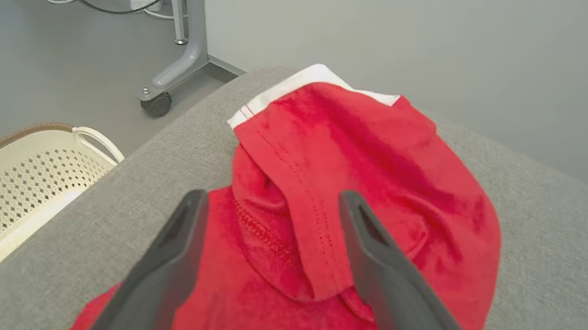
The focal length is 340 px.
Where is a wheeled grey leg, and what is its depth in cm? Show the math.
Pixel: (154, 95)
Opposite edges: (157, 116), (204, 3)
Size in pixels = √((204 − 157)² + (116 − 3)²) = 122 px
Real size ≈ 27.0 cm
Depth = focal length × real size / size in pixels = 340 × 27.0 / 122 = 75.2 cm
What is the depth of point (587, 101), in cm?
45.3
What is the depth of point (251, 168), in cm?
18.8
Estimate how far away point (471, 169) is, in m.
0.268
